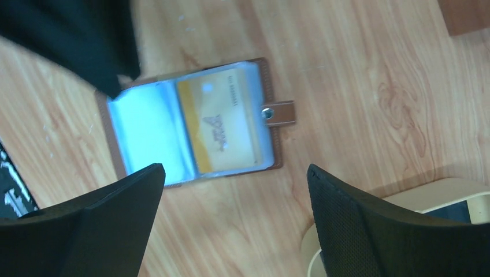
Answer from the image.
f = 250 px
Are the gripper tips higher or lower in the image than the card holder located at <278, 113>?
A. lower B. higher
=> A
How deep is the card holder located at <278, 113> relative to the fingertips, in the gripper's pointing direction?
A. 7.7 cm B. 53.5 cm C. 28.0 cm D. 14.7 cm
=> A
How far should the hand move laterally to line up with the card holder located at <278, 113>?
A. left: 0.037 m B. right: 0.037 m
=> B
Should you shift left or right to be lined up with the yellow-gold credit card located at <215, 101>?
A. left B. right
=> A
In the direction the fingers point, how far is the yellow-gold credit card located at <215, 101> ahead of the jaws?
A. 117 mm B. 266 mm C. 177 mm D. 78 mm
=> D
